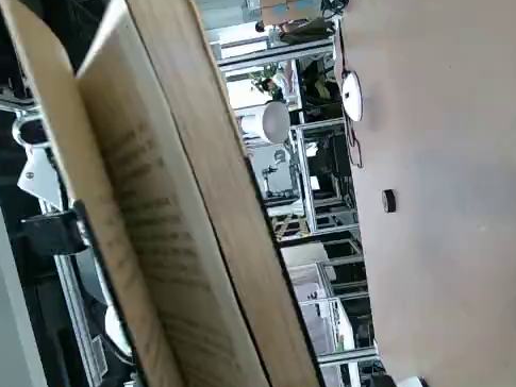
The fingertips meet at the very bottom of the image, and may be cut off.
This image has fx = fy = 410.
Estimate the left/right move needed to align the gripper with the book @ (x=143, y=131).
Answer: It's 3.0 cm left.
